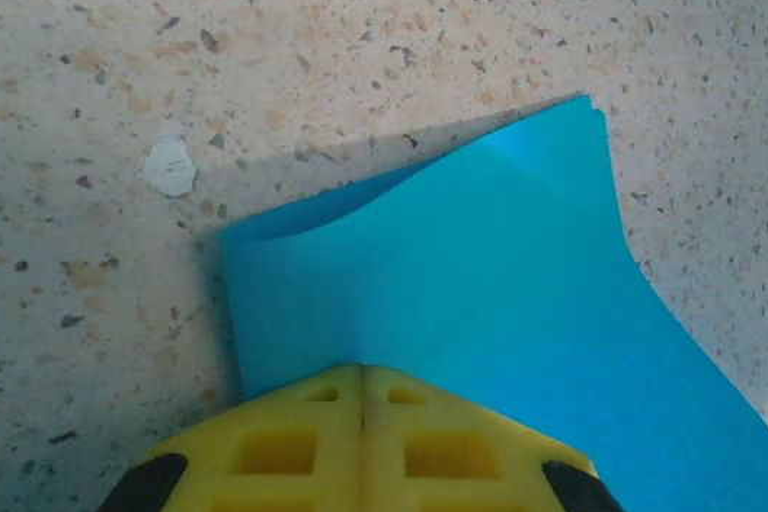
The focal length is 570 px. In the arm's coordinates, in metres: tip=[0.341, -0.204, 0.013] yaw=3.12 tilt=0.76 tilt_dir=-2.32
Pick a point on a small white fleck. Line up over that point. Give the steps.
Small white fleck: at (166, 166)
Where the gripper would land: (352, 394)
Error right in the picture ≈ -0.032 m
Error up in the picture ≈ 0.036 m
Picture right, in the arm's axes = (cos(yaw), sin(yaw)) = (cos(3.12), sin(3.12)) = (-1.000, 0.022)
Picture up, in the arm's axes = (-sin(yaw), cos(yaw)) = (-0.022, -1.000)
Move = error right × picture right + error up × picture up = -0.032 × (-1.000, 0.022) + 0.036 × (-0.022, -1.000) = (0.031, -0.037) m
Goal = tip + move = (0.341, -0.204) + (0.031, -0.037) = (0.372, -0.241) m
Length of the move = √(0.031² + (-0.037)²) = 0.048 m
Already lined up (within 0.02 m)? 0.048 ≥ 0.02, so no
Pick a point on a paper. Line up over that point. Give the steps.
Paper: at (501, 309)
Where the gripper would land: (352, 394)
Error right in the picture ≈ 0.032 m
Error up in the picture ≈ 0.013 m
Picture right, in the arm's axes = (cos(yaw), sin(yaw)) = (cos(3.12), sin(3.12)) = (-1.000, 0.022)
Picture up, in the arm's axes = (-sin(yaw), cos(yaw)) = (-0.022, -1.000)
Move = error right × picture right + error up × picture up = 0.032 × (-1.000, 0.022) + 0.013 × (-0.022, -1.000) = (-0.032, -0.012) m
Goal = tip + move = (0.341, -0.204) + (-0.032, -0.012) = (0.309, -0.216) m
Length of the move = √((-0.032)² + (-0.012)²) = 0.034 m
Already lined up (within 0.02 m)? 0.034 ≥ 0.02, so no
